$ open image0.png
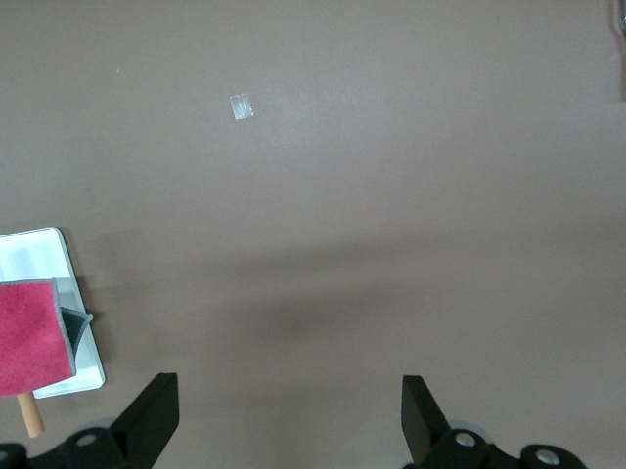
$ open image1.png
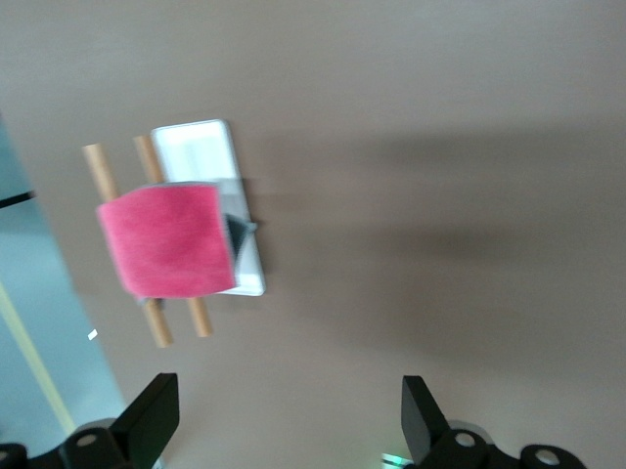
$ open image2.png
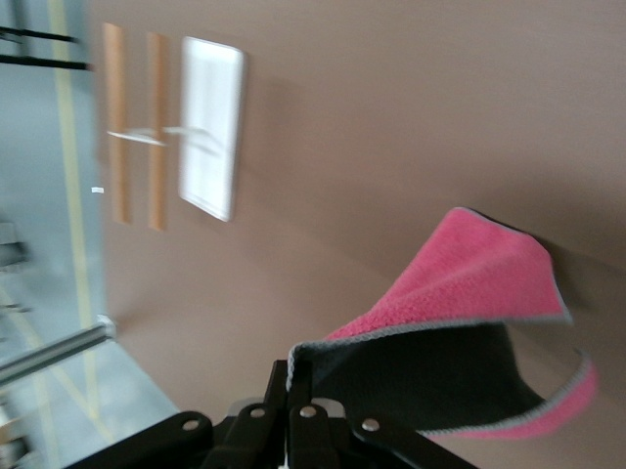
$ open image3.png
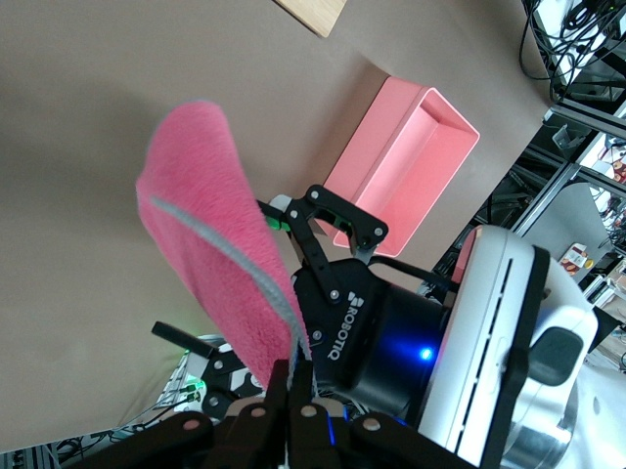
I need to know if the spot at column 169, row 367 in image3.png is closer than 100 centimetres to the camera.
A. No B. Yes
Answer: B
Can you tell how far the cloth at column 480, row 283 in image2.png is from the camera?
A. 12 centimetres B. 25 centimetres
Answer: B
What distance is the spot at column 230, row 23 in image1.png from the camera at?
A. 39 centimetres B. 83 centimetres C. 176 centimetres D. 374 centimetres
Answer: A
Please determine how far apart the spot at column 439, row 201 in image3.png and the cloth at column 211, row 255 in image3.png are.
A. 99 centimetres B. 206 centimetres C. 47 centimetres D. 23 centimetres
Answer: A
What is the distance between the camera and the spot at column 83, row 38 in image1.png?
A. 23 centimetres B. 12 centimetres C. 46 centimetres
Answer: C
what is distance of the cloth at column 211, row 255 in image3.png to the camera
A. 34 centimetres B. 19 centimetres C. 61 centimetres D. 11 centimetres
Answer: B
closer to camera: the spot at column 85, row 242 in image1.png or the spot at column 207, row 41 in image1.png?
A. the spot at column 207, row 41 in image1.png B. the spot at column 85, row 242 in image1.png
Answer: A
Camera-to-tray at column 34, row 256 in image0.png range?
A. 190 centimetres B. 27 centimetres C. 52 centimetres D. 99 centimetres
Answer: C
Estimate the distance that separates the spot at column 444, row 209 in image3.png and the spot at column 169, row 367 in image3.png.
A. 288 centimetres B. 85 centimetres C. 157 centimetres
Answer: B
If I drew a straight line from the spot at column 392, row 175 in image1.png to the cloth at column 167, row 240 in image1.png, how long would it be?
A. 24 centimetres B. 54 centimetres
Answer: A
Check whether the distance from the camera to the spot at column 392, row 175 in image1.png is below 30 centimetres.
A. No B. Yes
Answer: A
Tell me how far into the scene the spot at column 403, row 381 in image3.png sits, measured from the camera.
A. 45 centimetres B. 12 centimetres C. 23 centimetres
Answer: C
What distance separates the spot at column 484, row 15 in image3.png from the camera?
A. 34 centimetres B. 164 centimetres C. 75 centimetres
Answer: C
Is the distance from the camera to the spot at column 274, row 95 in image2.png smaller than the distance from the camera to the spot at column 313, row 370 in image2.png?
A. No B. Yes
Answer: A
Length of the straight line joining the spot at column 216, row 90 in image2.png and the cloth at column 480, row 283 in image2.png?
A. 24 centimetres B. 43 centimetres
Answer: B
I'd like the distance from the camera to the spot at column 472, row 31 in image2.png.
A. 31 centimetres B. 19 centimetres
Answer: A
